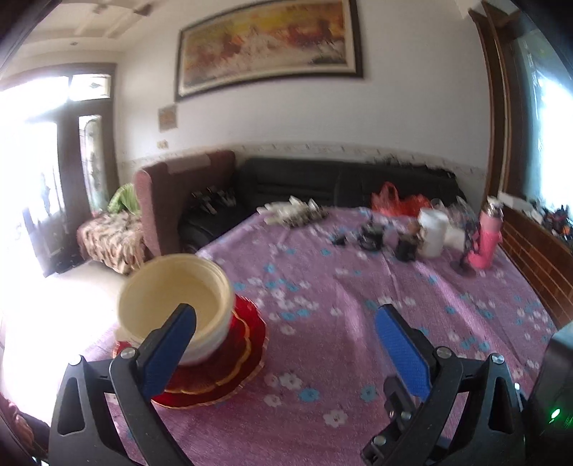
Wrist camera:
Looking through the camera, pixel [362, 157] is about 1.63 metres away.
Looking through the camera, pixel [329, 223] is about 0.68 metres away.
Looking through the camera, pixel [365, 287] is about 0.39 metres away.
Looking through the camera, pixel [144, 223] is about 1.25 metres away.
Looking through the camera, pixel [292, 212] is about 0.69 metres away.
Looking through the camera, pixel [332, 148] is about 1.68 metres away.
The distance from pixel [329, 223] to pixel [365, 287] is 0.32 metres.
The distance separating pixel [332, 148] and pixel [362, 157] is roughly 0.25 metres.
